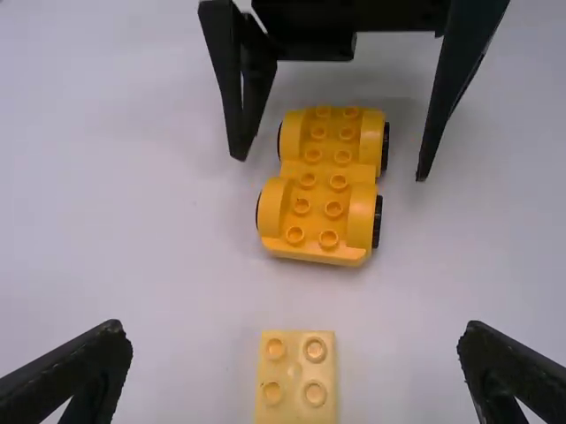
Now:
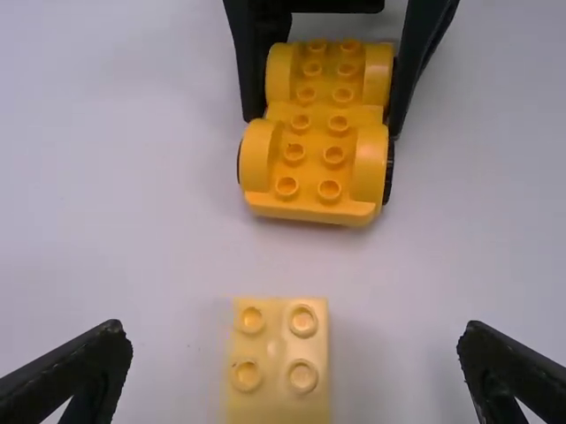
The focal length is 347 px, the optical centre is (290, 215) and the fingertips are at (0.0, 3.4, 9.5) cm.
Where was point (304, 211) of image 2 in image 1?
[309, 255]
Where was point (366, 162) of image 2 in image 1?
[358, 216]
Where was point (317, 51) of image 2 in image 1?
[322, 117]
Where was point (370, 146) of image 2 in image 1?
[362, 202]
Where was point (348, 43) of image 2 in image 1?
[348, 110]
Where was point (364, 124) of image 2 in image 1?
[359, 182]
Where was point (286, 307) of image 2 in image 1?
[301, 339]
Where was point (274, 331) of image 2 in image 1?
[292, 357]
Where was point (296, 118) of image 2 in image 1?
[304, 176]
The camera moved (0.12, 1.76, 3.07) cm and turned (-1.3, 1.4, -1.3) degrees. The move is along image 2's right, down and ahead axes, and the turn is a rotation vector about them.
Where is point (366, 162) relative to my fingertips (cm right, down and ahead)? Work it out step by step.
In image 1: (358, 216)
Lens distortion: small
Corrected for the turn = (358, 216) rotated by (1.3, -1.4, 1.3) degrees = (349, 210)
Parallax in y = 210 − 162 = 48 px
Pixels from centre = 210 − 215 = -5 px
Depth = (focal length × move down − pixels from centre × move ahead) ÷ parallax = (347 × 1.76 − (-5) × 3.07) ÷ 48 = (610.72 − (-15.35)) ÷ 48 = 626.07 ÷ 48 = 13.0 cm
Right of the camera = (x − centre x) × depth ÷ focal length = (366 − 290) × 13.0 ÷ 347 = 2.8 cm
Down from the camera = (y − centre y) × depth ÷ focal length = (162 − 215) × 13.0 ÷ 347 = -2.0 cm
From the fingertips = (right, down, depth) − fingertips = (2.8, -2.0, 13.0) − (0.0, 3.4, 9.5) = (2.8, -5.4, 3.5) cm
Between the fingers? no
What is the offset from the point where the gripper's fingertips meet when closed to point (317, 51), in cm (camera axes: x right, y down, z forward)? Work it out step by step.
In image 1: (322, 117)
Lens distortion: small
Corrected for the turn = (322, 117) rotated by (1.3, -1.4, 1.3) degrees = (316, 109)
Parallax in y = 109 − 51 = 58 px
Pixels from centre = 109 − 215 = -106 px
Depth = (focal length × move down − pixels from centre × move ahead) ÷ parallax = (347 × 1.76 − (-106) × 3.07) ÷ 58 = (610.72 − (-325.42)) ÷ 58 = 936.14 ÷ 58 = 16.1 cm
Right of the camera = (x − centre x) × depth ÷ focal length = (317 − 290) × 16.1 ÷ 347 = 1.3 cm
Down from the camera = (y − centre y) × depth ÷ focal length = (51 − 215) × 16.1 ÷ 347 = -7.6 cm
From the fingertips = (right, down, depth) − fingertips = (1.3, -7.6, 16.1) − (0.0, 3.4, 9.5) = (1.3, -11.0, 6.6) cm
Between the fingers? no
